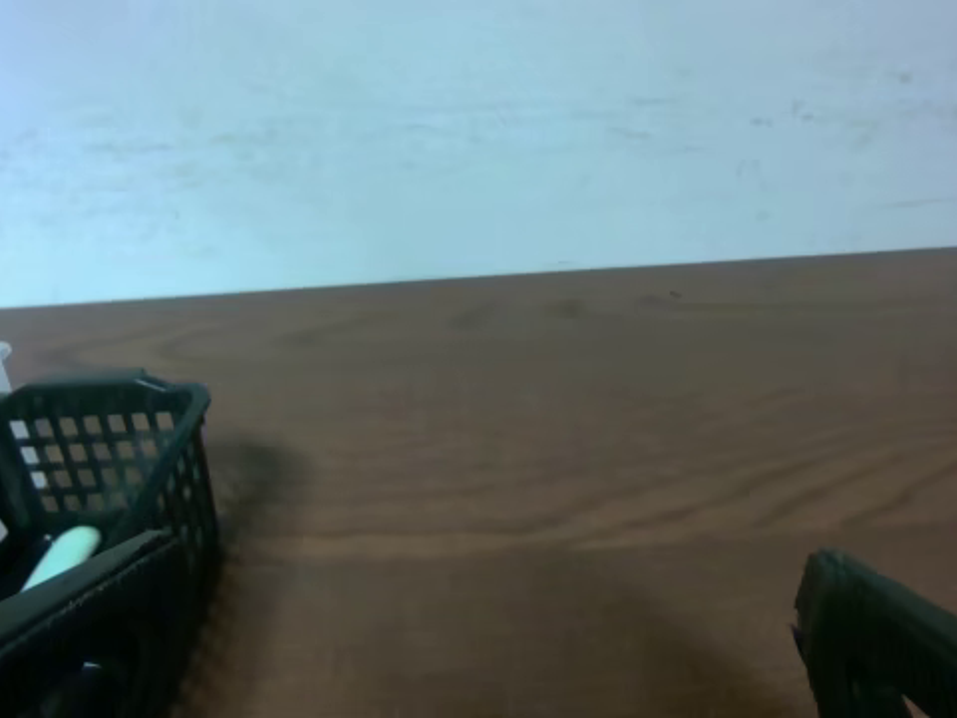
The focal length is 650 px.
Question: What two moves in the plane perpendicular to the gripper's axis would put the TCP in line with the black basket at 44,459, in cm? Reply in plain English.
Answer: In the gripper's frame, pointing the fingers straight at the black basket at 44,459 calls for a shift of 22.5cm left and 11.1cm down.

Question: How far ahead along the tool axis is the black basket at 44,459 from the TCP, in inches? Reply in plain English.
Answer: The black basket at 44,459 lies ahead of the gripper tips, along the gripper axis, by 7.8in.

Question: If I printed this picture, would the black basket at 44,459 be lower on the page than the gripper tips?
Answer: No.

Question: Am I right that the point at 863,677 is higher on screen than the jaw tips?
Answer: No.

